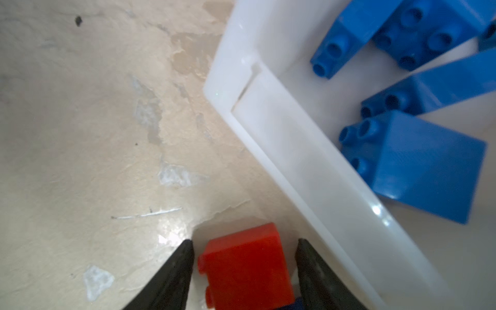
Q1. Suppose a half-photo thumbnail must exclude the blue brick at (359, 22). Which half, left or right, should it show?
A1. left

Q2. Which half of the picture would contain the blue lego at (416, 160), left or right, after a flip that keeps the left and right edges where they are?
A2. right

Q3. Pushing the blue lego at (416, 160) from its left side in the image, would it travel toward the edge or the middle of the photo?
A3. the edge

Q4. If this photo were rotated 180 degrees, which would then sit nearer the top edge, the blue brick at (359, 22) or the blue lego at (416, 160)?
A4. the blue lego

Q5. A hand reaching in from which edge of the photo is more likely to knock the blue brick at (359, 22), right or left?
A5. right

